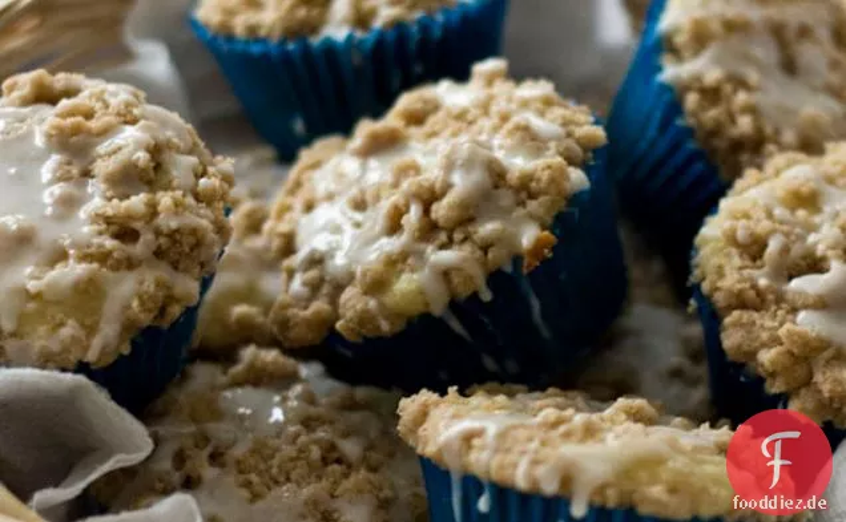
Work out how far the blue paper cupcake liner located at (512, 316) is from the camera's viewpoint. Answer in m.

0.322m.

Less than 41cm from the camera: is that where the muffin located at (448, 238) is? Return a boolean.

True

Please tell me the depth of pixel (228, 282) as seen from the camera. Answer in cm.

34.9cm.

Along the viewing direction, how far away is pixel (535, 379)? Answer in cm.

33.7cm.

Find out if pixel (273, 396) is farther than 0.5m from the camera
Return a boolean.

False

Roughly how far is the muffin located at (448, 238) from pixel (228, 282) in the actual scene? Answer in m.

0.063m.

